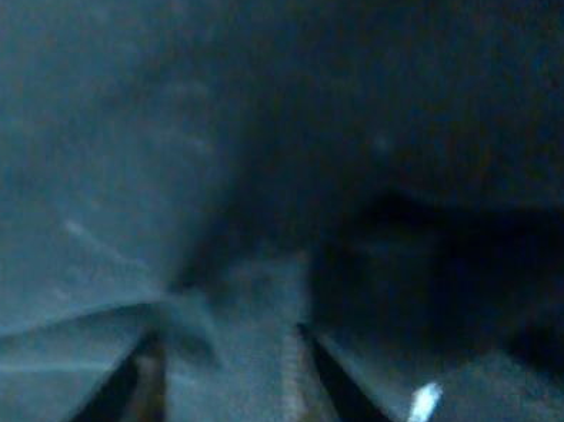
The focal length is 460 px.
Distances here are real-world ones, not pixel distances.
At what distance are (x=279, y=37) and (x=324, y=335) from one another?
0.071 m

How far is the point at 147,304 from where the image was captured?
126mm

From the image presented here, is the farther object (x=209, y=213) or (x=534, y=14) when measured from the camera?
(x=209, y=213)

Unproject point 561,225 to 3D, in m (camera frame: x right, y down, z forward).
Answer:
(0.056, 0.003, 0.100)

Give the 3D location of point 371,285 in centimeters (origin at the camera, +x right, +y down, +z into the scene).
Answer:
(2.0, 1.7, 11.0)

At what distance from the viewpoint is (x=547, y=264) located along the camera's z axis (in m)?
0.103

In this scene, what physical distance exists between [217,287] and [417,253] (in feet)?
0.161

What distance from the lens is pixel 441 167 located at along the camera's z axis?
0.102 meters

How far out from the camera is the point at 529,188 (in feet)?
0.328

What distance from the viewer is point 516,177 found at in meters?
0.100

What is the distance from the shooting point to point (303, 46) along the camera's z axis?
0.327 ft

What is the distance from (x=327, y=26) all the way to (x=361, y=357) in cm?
7.6

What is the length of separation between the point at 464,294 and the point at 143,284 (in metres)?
0.080

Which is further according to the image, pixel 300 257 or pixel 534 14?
pixel 300 257

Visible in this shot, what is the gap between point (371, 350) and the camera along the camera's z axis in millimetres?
114

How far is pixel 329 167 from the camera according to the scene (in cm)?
10.5

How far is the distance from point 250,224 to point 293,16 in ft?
0.158

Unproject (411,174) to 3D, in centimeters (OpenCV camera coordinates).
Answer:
(2.7, -0.8, 10.3)

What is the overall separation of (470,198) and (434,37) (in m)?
0.034

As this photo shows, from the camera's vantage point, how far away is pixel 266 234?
0.368 feet
